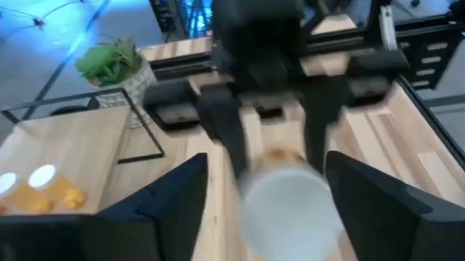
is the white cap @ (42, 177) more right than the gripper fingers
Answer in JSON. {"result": false}
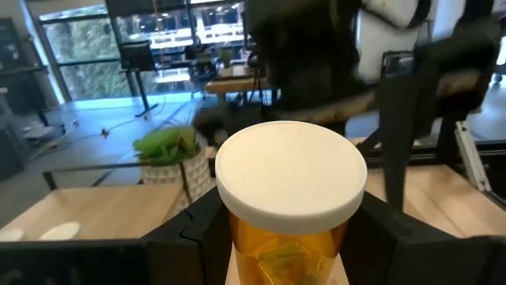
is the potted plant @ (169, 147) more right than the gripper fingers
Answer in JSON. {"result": false}
